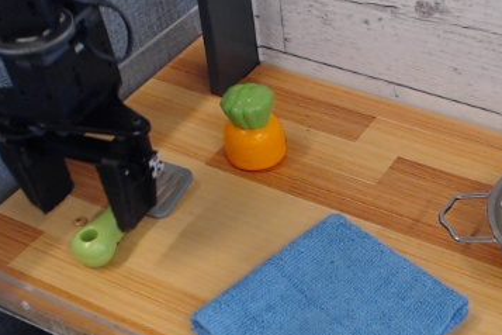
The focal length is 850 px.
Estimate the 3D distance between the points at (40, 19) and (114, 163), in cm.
7.5
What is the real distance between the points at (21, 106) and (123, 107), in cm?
4.9
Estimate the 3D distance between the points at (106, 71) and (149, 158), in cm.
5.3
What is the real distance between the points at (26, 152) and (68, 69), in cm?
6.7
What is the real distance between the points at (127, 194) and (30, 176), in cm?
6.6
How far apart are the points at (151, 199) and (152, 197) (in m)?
0.002
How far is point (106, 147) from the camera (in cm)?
43.6
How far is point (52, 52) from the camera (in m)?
0.399
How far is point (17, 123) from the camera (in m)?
0.448
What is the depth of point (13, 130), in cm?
44.7
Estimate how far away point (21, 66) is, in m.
0.404
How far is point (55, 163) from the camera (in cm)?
47.5
